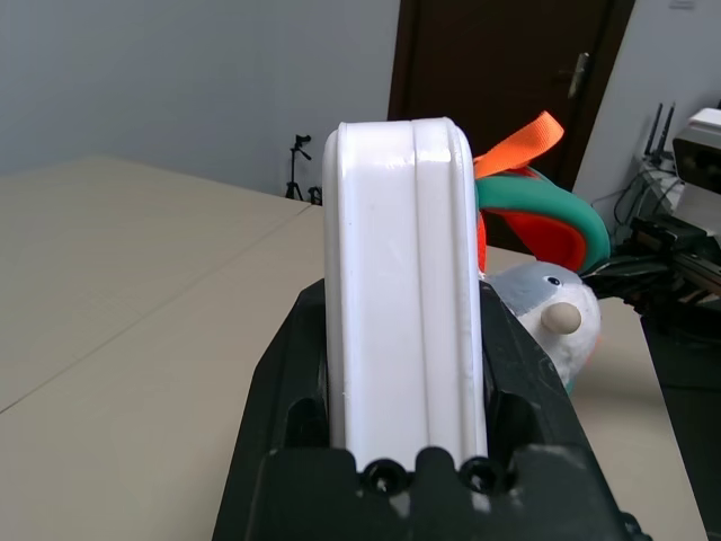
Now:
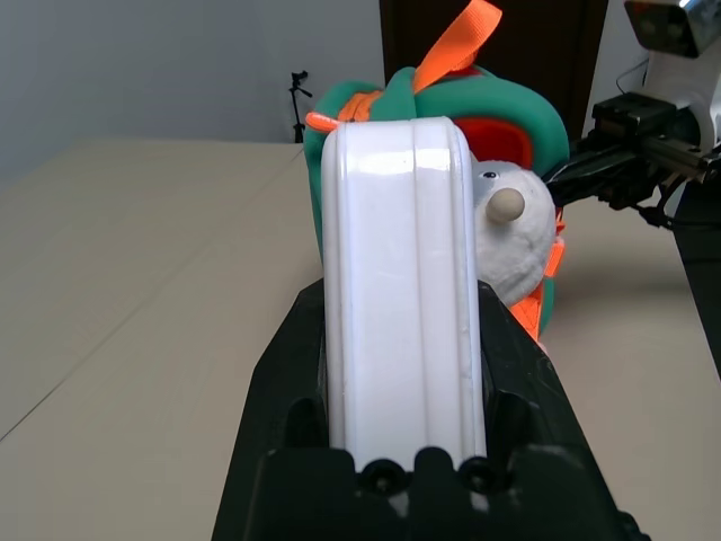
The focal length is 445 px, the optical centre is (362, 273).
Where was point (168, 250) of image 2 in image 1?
[167, 270]
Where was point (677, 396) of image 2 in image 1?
[656, 502]
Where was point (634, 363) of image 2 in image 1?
[616, 463]
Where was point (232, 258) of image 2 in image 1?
[233, 291]
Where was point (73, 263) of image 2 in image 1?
[66, 262]
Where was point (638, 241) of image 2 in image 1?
[617, 350]
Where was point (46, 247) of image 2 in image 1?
[38, 241]
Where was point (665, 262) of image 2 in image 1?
[641, 373]
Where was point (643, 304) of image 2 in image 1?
[623, 409]
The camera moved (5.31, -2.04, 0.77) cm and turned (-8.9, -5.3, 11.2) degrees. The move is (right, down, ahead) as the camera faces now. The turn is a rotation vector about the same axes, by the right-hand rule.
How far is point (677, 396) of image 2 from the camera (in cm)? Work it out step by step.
In image 1: (656, 502)
Lens distortion: small
Without the rotation = (656, 502) rotated by (8.9, 5.3, -11.2) degrees = (734, 369)
Shift in x = 734 - 677 = 57 px
Pixels from centre = 734 - 362 = 372 px
Depth = (focal length * move right - pixels from centre * move ahead) / shift = (445 * 5.31 - 372 * 0.77) / 57 = (2362.95 - 286.44) / 57 = 2076.51 / 57 = 36.4 cm
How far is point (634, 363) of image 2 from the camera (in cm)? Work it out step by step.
In image 1: (616, 463)
Lens distortion: small
Without the rotation = (616, 463) rotated by (8.9, 5.3, -11.2) degrees = (687, 339)
Shift in x = 687 - 634 = 53 px
Pixels from centre = 687 - 362 = 325 px
Depth = (focal length * move right - pixels from centre * move ahead) / shift = (445 * 5.31 - 325 * 0.77) / 53 = (2362.95 - 250.25) / 53 = 2112.7 / 53 = 39.9 cm
